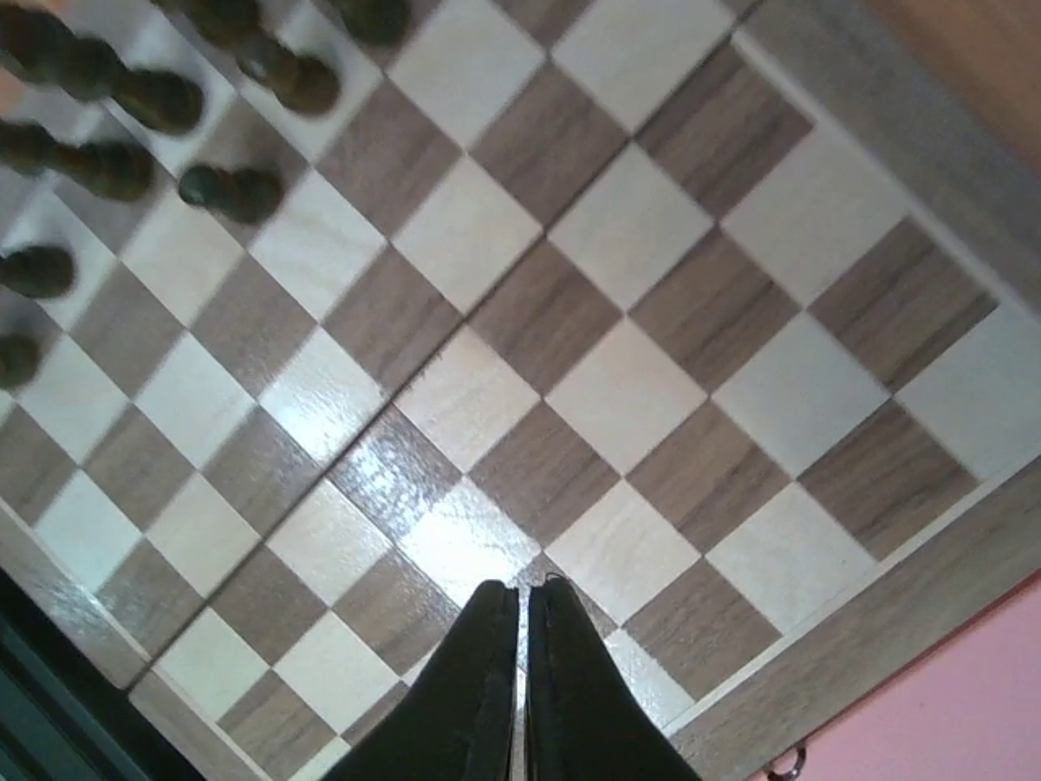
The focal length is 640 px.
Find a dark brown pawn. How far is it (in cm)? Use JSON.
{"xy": [41, 49], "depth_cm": 12.9}
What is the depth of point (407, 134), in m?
0.164
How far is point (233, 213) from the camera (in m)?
0.165
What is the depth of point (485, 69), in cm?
15.8
